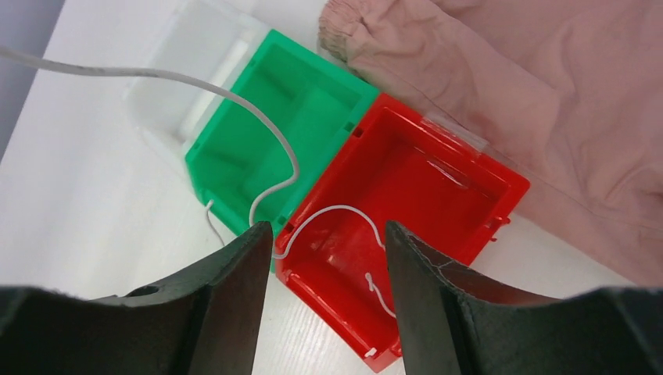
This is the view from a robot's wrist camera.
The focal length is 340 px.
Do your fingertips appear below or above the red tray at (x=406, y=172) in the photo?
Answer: Below.
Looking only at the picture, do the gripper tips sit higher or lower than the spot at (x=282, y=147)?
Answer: Lower.
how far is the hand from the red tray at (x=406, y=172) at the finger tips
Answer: Approximately 17.7 centimeters.
